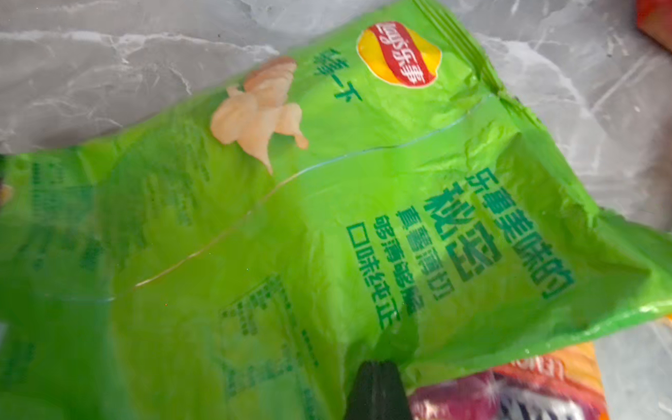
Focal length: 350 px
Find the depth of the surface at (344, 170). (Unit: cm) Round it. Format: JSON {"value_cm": 14}
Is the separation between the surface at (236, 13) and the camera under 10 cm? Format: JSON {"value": false}
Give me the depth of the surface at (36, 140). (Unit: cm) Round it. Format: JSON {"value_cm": 20}
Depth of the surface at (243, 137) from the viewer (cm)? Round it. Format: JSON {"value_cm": 16}
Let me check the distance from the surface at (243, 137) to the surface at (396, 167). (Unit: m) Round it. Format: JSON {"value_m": 0.07}
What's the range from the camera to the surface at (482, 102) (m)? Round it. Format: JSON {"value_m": 0.14}
